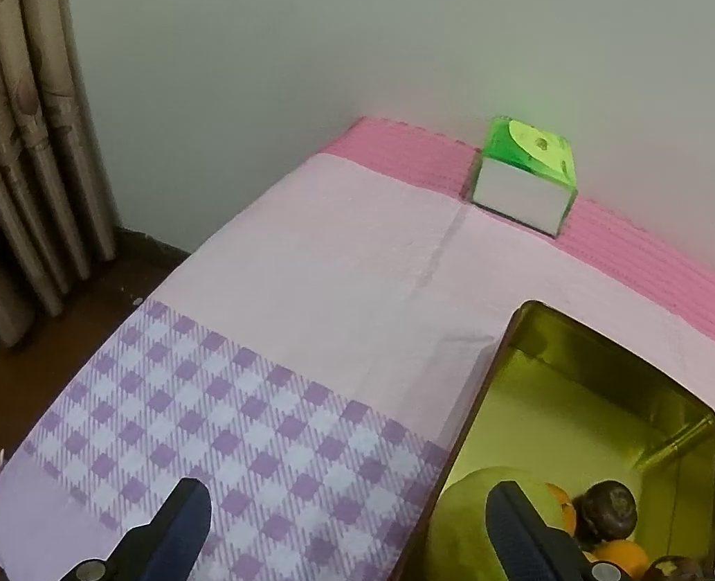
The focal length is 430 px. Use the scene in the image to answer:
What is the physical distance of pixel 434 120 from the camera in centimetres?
50.8

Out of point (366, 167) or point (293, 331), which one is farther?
point (366, 167)

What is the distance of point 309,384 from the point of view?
0.812 feet

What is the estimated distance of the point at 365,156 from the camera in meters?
0.452

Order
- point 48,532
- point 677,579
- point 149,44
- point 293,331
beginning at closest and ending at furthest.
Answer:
point 677,579 → point 48,532 → point 293,331 → point 149,44

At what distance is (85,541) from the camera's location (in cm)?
16.2

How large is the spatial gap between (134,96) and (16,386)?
0.681 m

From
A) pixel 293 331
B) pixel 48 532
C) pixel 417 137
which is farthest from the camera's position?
pixel 417 137

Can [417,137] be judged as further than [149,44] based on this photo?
No

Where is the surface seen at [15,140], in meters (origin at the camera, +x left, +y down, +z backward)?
(0.676, -0.349, -0.619)

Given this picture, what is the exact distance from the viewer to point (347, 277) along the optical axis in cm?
31.5

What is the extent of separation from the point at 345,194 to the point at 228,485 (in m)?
0.276

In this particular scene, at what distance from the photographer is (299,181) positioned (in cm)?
40.1

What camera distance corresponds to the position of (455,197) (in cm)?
41.6

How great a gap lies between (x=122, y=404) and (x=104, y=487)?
0.174 feet

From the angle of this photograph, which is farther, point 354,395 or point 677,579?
point 354,395

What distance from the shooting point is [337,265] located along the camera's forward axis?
32.2 centimetres

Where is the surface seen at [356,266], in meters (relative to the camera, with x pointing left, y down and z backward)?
(0.001, -0.018, -0.324)

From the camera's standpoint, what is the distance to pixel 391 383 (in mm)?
255

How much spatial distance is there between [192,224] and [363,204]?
604 millimetres

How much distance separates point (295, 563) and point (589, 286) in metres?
0.332

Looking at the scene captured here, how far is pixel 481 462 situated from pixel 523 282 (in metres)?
0.170

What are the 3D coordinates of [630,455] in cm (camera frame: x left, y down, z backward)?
(-19.1, 10.4, -23.4)
